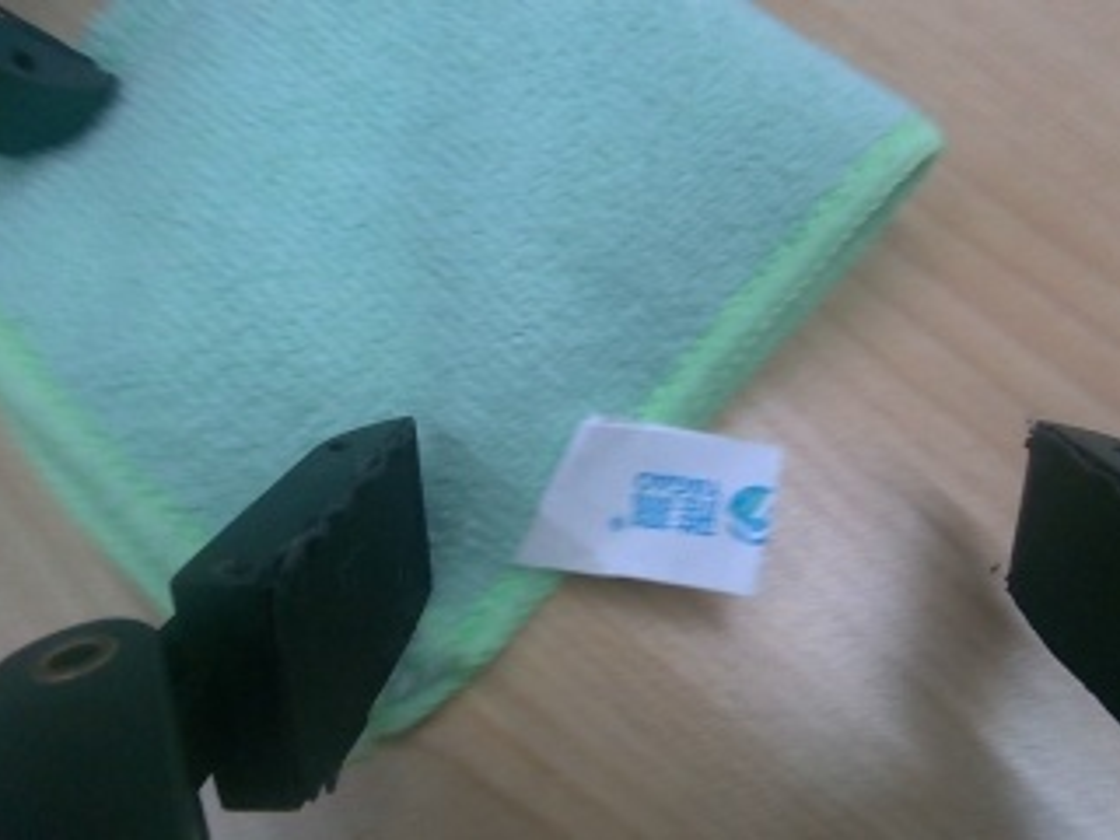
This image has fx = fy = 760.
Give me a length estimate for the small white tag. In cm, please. The longest side of the small white tag is approximately 3.2 cm.
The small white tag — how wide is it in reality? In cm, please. To fit around the small white tag, the fingers should spread 2.2 cm.
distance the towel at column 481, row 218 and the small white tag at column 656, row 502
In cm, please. Measured in 3D, the distance from the towel at column 481, row 218 to the small white tag at column 656, row 502 is 5.5 cm.
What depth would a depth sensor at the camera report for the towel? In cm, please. From where the picture was taken, the towel is about 12.3 cm away.
